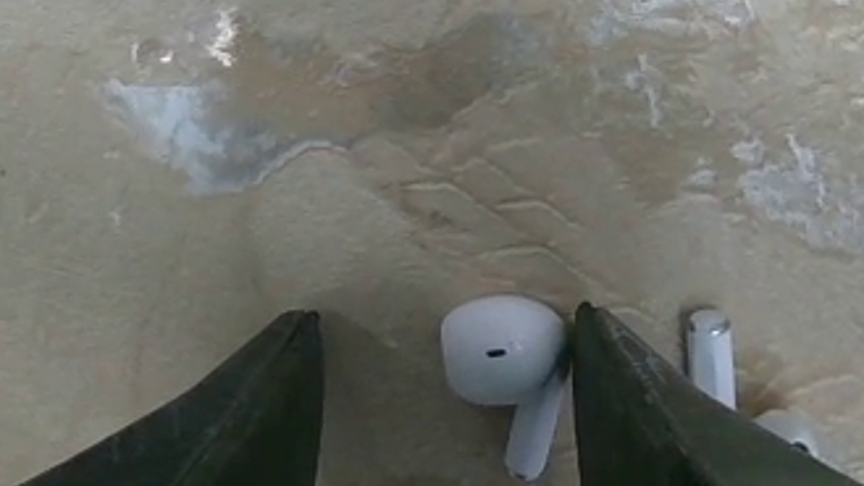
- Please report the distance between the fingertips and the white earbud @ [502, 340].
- 0.9 centimeters.
